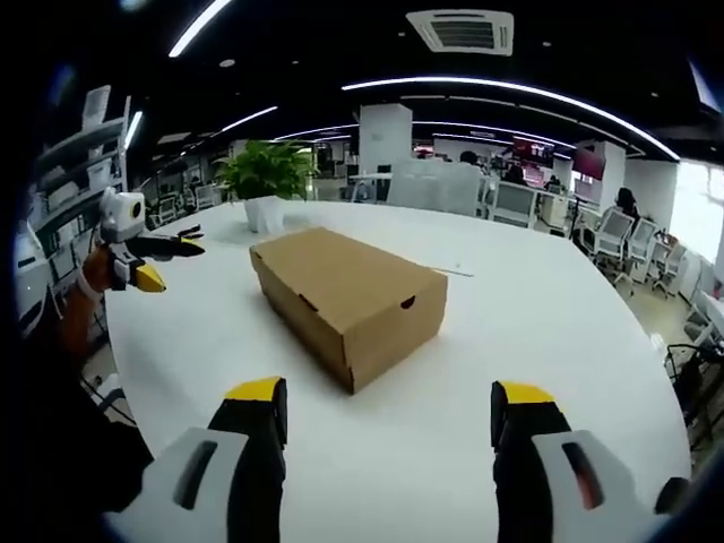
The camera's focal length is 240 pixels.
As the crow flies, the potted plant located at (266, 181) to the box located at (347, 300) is 24.6 inches.
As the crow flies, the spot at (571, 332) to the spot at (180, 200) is 246.7 inches.
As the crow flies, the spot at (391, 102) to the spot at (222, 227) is 210.9 inches.
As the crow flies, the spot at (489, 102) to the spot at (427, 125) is 68.3 inches.
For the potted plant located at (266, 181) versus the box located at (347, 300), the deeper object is the potted plant.
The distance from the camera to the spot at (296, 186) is 29.5 inches.
